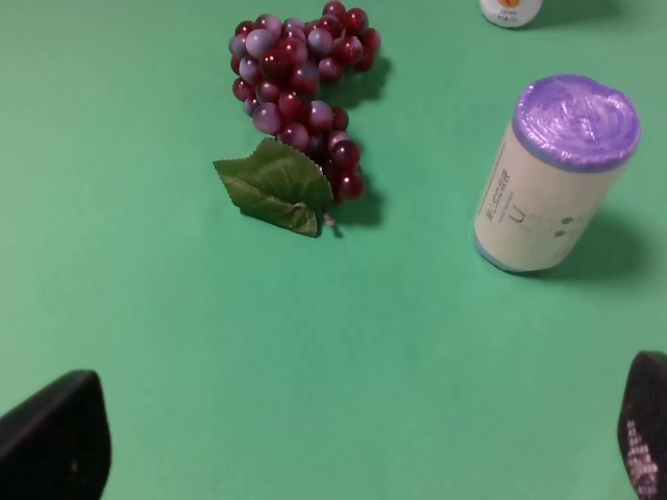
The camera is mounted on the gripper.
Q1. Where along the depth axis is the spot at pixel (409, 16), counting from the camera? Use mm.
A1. Depth: 494mm.

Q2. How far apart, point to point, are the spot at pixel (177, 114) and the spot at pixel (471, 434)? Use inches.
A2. About 10.9in.

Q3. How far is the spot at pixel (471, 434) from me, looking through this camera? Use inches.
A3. Somewhere near 11.9in.

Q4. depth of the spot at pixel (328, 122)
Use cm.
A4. Estimated at 36.3cm.

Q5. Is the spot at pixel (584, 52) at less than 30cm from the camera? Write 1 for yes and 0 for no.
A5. 0

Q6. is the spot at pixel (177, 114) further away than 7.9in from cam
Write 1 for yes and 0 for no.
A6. 1

